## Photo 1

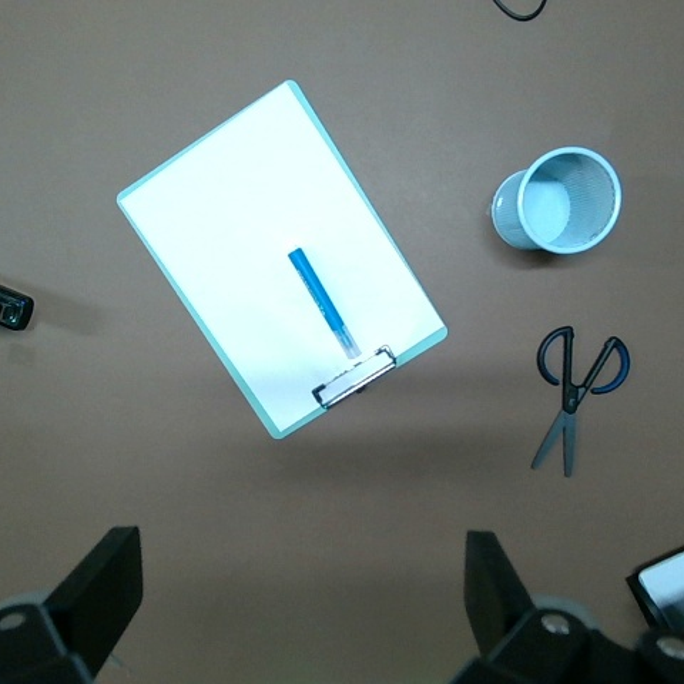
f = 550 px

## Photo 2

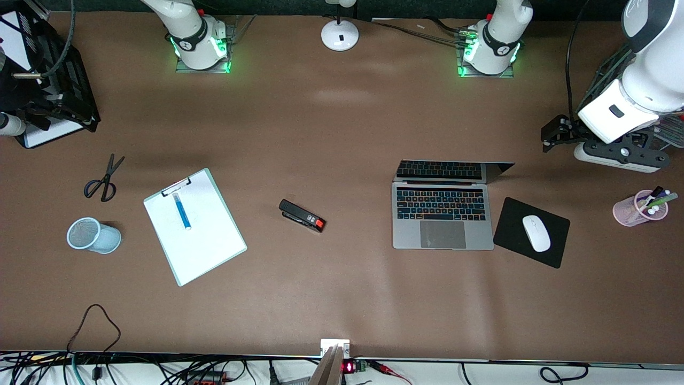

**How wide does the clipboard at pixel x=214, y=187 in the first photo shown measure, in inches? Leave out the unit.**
8.8

